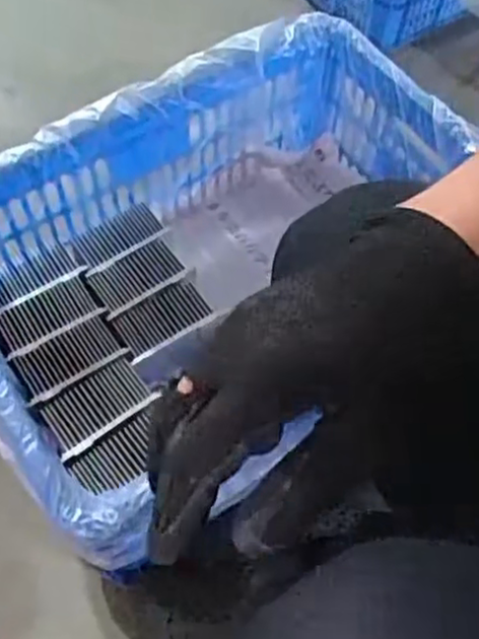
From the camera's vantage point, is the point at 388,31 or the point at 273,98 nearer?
the point at 273,98

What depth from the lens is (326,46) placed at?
0.724 metres

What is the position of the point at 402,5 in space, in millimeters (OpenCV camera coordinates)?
(241, -465, 1019)

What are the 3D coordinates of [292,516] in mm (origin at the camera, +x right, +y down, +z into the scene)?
(19, 72, 261)

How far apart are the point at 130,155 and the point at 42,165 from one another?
3.87 inches

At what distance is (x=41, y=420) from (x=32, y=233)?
196mm

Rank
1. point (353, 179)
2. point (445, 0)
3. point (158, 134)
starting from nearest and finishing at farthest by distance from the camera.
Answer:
point (158, 134)
point (353, 179)
point (445, 0)

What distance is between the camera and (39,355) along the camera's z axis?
67.8cm

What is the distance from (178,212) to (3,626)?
467mm

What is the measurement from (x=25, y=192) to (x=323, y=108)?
1.171ft

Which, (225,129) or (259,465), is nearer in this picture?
(259,465)

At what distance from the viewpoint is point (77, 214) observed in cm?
74.0

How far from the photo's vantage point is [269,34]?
70.2 cm

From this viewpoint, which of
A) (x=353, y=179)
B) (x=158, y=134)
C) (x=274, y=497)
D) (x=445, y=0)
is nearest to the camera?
(x=274, y=497)

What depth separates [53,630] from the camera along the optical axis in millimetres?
677

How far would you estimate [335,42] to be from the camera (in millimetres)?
725

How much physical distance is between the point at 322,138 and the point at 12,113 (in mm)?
548

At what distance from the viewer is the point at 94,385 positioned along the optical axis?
0.669 m

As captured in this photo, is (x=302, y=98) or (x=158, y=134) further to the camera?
(x=302, y=98)

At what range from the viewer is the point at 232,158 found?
813 mm

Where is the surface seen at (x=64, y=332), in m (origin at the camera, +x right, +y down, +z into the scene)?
(-0.172, 0.012, 0.686)

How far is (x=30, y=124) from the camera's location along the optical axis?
44.60 inches

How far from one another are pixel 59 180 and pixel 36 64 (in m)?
1.021
